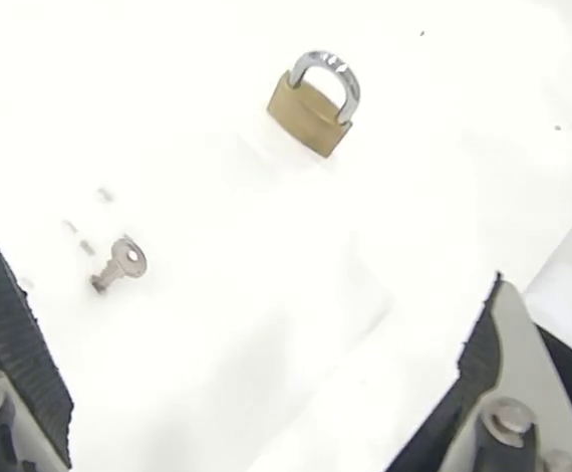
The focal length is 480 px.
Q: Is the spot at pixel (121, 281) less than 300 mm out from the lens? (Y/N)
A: Y
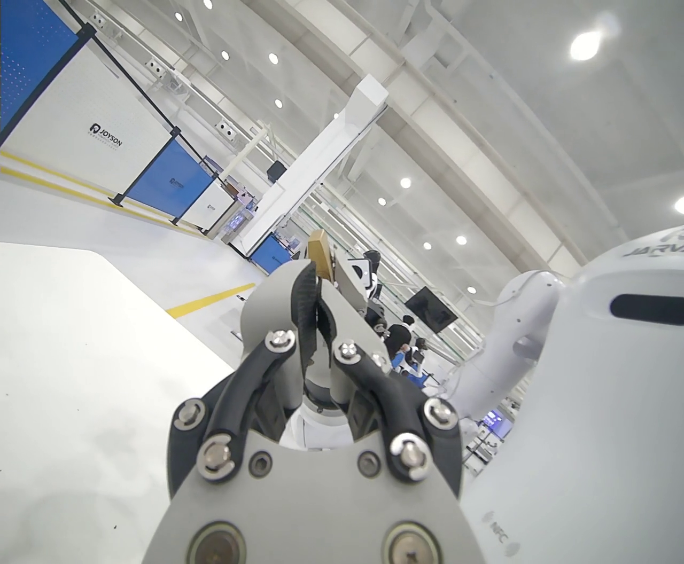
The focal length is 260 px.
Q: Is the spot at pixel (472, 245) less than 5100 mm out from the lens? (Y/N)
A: N
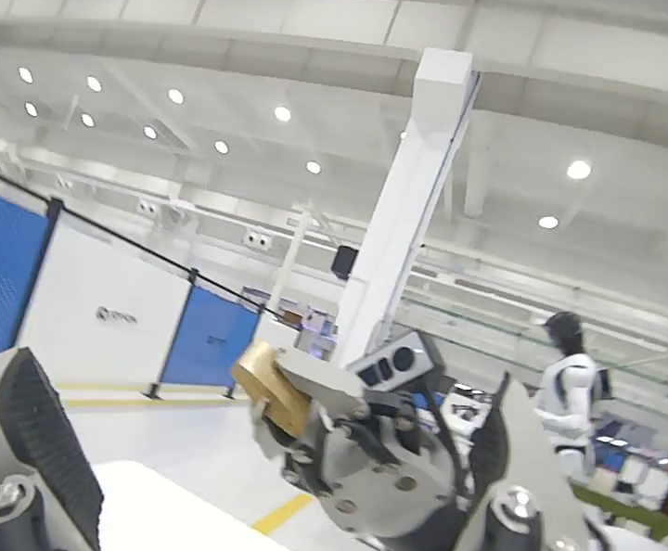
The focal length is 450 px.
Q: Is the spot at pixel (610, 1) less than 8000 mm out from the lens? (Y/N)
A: Y
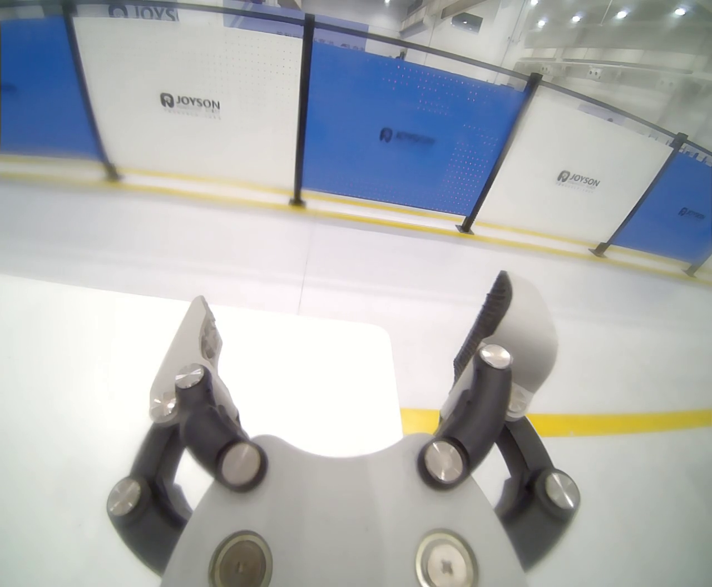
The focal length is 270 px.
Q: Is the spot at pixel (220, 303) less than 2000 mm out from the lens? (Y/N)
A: Y
